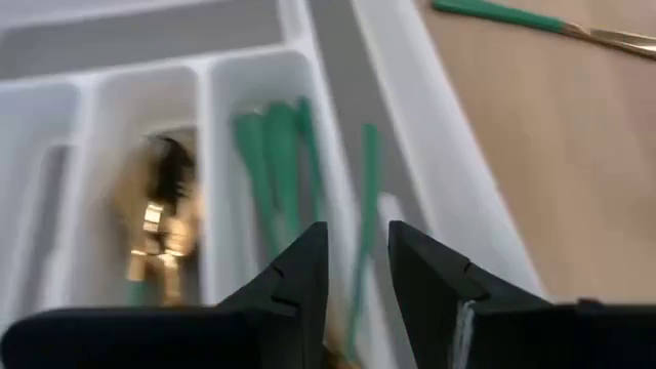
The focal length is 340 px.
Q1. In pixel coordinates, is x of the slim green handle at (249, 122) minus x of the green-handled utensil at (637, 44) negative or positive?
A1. negative

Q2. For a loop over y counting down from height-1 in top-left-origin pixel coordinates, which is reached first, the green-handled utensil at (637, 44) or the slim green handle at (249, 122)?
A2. the slim green handle

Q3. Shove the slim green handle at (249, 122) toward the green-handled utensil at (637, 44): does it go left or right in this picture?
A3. right

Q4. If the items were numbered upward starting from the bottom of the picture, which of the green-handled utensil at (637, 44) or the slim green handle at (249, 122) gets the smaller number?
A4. the slim green handle

